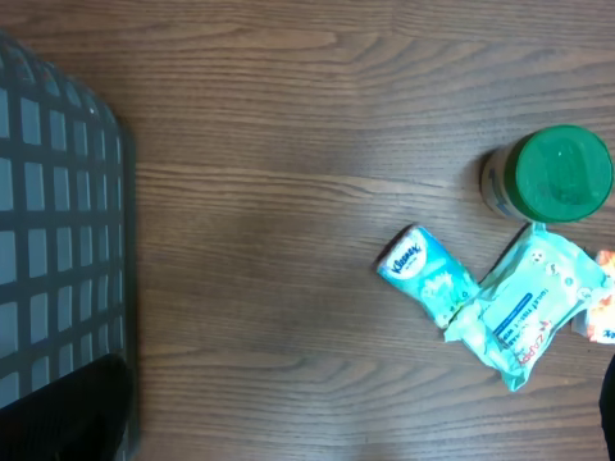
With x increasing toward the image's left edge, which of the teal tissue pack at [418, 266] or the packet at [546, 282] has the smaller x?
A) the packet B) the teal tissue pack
A
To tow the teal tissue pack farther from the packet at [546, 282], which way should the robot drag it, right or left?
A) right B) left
B
